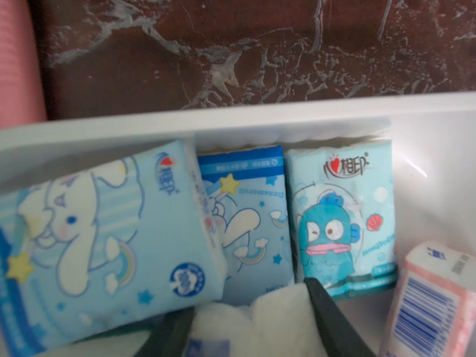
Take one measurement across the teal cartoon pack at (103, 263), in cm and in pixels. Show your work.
Actual size ≈ 5.0 cm
Edge pixels: (77, 173), (122, 324)
Size in the image = sqrt((122 - 77)^2 + (324 - 173)^2) = 158 px
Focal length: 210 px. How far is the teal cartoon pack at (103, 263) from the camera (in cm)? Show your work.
Depth = focal length * actual size / size in the image = 210 * 5.0 / 158 = 6.6 cm
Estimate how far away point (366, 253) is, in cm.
10.4
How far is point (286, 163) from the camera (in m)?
0.10
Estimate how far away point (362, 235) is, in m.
0.10
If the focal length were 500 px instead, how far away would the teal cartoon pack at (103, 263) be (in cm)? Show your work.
Depth = focal length * actual size / size in the image = 500 * 5.0 / 158 = 15.8 cm
